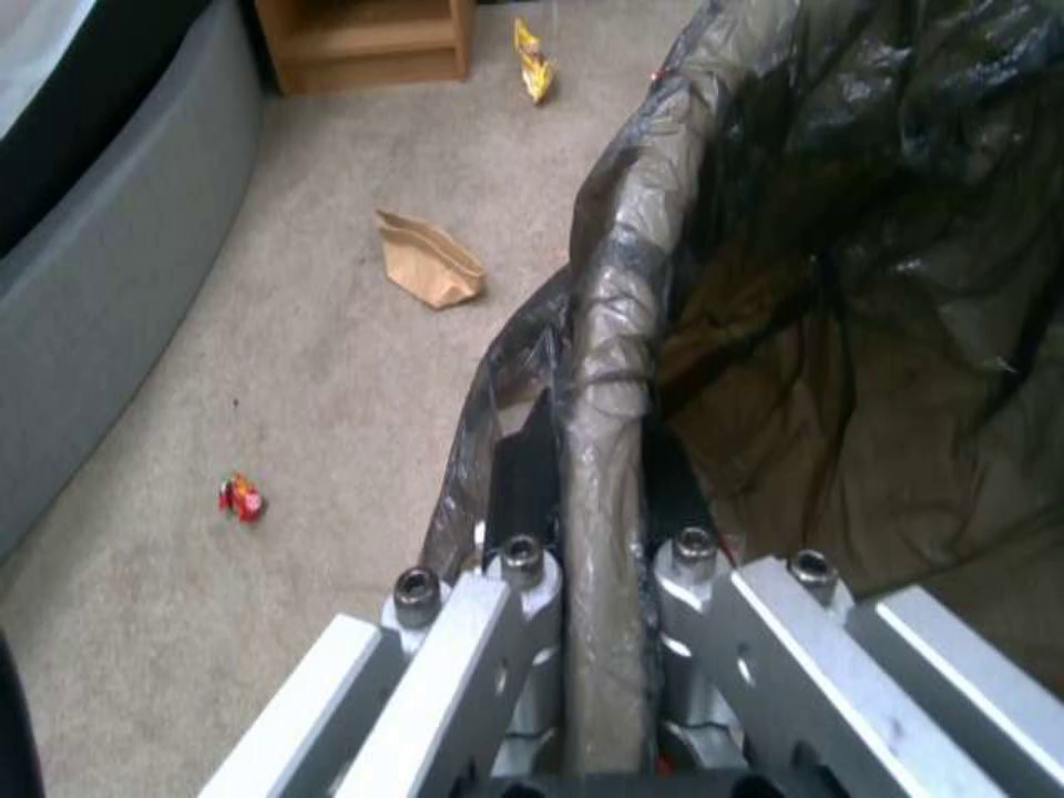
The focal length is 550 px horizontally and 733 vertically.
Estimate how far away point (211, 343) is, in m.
0.78
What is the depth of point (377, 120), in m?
1.07
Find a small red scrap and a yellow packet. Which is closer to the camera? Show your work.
Small red scrap: pixel (238, 494), depth ≈ 64.7 cm
Yellow packet: pixel (538, 70), depth ≈ 108.6 cm
Depths: 64.7 < 108.6
Closer: small red scrap
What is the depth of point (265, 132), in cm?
105.6
